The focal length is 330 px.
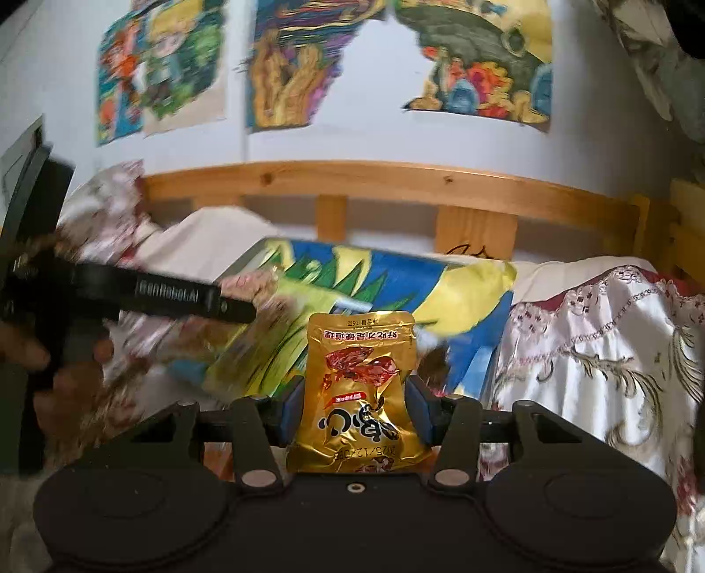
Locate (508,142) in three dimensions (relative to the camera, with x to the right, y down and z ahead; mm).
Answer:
(235, -252, 430)

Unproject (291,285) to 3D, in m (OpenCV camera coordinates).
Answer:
(-0.089, -0.025, 0.436)

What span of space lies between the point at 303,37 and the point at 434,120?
0.274m

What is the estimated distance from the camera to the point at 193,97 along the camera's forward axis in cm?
51.8

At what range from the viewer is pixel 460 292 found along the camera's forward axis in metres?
0.372

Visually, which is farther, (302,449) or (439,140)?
(439,140)

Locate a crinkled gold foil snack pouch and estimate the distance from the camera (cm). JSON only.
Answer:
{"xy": [359, 392], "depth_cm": 14.2}

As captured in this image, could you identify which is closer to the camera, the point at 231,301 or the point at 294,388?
the point at 294,388

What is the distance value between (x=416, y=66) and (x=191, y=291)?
48.1 centimetres

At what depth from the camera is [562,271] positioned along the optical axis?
35.2cm

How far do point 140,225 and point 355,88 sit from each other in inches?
18.50

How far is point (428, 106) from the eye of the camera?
440mm

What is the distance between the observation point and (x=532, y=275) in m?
0.370

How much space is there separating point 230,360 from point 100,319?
17.8cm

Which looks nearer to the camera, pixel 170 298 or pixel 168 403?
pixel 170 298

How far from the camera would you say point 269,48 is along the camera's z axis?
0.443 meters

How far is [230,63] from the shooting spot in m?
0.470

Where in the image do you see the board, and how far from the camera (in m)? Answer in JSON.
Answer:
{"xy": [375, 273], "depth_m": 0.417}

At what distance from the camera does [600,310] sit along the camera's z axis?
27.4cm
